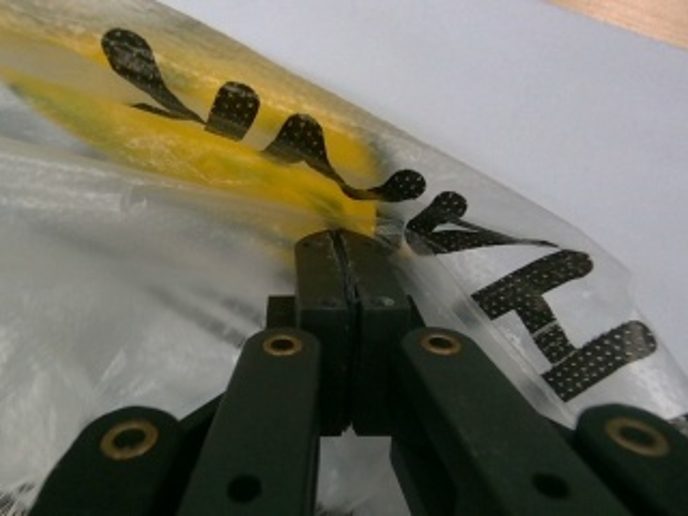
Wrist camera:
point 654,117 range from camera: 13.3cm
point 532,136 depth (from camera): 13.0cm
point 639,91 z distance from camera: 13.6cm
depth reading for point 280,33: 14.4cm
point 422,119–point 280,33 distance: 5.3cm
